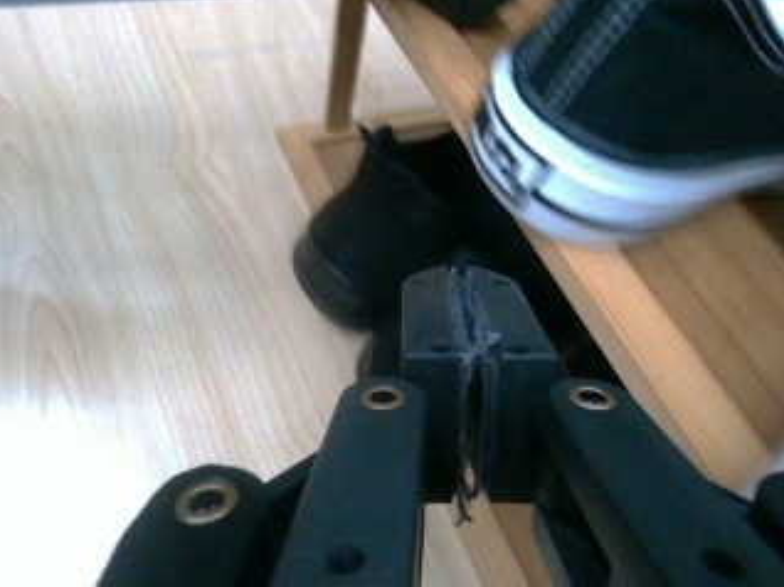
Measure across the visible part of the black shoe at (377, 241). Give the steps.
Actual size ≈ 11.7 cm
Edges: (333, 317), (438, 138)
Size in pixels = √((438 - 333)² + (317 - 138)²) = 208 px
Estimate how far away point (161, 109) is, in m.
0.407
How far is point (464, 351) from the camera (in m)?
0.083
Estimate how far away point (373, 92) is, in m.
0.468
